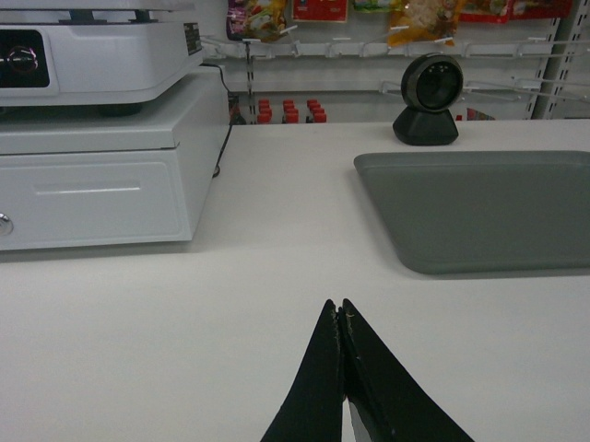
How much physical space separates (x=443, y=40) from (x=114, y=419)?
3.904 ft

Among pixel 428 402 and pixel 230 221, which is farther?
pixel 230 221

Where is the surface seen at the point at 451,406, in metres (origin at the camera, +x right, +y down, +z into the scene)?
(0.083, 0.099, 0.201)

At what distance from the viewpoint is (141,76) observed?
268 millimetres

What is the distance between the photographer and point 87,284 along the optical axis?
0.29 m

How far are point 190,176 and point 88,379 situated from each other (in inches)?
7.00

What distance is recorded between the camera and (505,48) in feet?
3.65

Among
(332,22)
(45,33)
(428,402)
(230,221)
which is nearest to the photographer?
(428,402)

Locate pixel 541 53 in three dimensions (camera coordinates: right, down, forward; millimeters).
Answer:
(748, -538, 1132)

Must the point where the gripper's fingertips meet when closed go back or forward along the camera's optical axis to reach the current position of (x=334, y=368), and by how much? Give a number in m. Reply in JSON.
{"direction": "back", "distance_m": 0.026}

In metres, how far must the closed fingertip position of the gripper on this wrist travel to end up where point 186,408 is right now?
0.14

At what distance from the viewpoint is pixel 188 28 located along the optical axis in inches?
16.68

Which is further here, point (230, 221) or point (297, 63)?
point (297, 63)

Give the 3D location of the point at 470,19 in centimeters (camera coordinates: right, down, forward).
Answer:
(49.1, -59.8, 105.3)

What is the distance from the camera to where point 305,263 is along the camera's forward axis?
0.32 m

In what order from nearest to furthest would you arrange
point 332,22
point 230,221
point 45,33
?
point 45,33, point 230,221, point 332,22

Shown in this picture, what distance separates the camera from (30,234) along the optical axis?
303 mm

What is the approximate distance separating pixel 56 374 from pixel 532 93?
1.43 metres

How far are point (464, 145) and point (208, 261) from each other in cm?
48.6

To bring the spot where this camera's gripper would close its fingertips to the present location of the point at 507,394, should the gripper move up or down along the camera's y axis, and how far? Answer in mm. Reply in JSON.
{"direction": "down", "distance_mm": 72}

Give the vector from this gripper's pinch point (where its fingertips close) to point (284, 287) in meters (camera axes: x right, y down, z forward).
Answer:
(-0.021, 0.024, 0.191)

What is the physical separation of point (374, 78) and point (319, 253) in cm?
98.2

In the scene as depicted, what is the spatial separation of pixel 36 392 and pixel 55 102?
193 millimetres

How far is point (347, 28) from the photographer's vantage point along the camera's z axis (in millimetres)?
1080

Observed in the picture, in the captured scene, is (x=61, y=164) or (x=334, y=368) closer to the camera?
(x=334, y=368)

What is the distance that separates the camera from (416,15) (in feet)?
3.37

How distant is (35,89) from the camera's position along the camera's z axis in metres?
0.26
